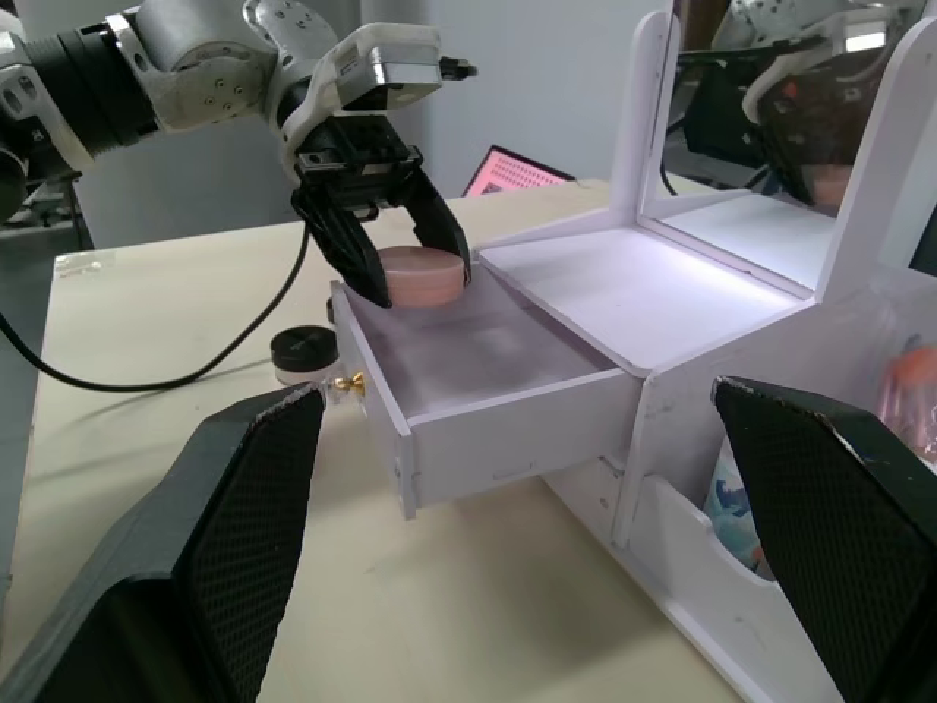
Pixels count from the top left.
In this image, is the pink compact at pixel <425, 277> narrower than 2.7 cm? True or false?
false

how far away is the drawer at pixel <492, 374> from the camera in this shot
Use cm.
The depth is 32 cm.

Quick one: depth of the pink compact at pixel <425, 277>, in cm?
I'd say 30 cm.

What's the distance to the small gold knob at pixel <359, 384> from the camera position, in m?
The small gold knob at pixel <359, 384> sits about 0.27 m away.

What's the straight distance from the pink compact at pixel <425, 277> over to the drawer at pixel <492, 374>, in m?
I'd say 0.06 m.

